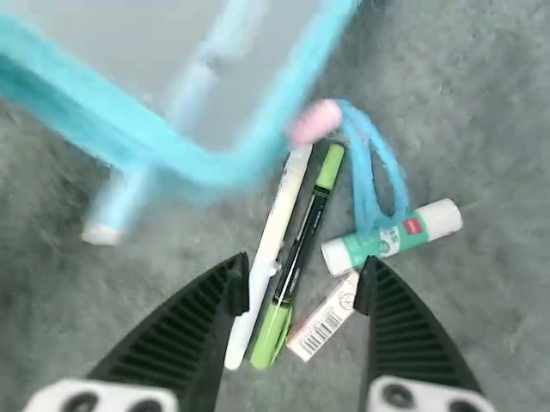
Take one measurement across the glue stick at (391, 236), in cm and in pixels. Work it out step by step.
Physical size ≈ 8.7 cm
Endpoints: (325, 261), (460, 211)
Size in pixels = √((460 - 325)² + (261 - 211)²) = 144 px
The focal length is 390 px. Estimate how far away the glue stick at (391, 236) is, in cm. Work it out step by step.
Distance = focal length × physical size / size in pixels = 390 × 8.7 / 144 = 23.6 cm
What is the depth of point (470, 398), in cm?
7.2
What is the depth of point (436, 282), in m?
0.25
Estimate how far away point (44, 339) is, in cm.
23.4
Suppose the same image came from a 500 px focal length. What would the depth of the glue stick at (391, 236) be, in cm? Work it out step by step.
Distance = focal length × physical size / size in pixels = 500 × 8.7 / 144 = 30.2 cm
